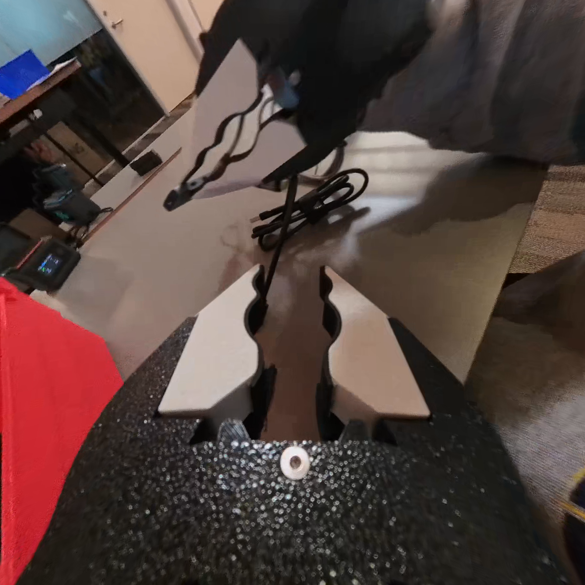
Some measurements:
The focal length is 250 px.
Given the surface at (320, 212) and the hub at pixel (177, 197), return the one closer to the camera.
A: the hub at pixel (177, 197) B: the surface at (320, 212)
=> A: the hub at pixel (177, 197)
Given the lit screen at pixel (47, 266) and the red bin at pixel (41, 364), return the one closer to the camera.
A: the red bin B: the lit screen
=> A: the red bin
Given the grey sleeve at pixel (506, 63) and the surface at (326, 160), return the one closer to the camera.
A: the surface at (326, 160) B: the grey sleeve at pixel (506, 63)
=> B: the grey sleeve at pixel (506, 63)
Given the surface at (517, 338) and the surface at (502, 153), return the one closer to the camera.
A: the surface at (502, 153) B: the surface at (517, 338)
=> B: the surface at (517, 338)
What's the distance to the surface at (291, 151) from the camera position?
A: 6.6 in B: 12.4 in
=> A: 6.6 in
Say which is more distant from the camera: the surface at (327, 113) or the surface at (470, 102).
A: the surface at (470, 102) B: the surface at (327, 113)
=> A: the surface at (470, 102)
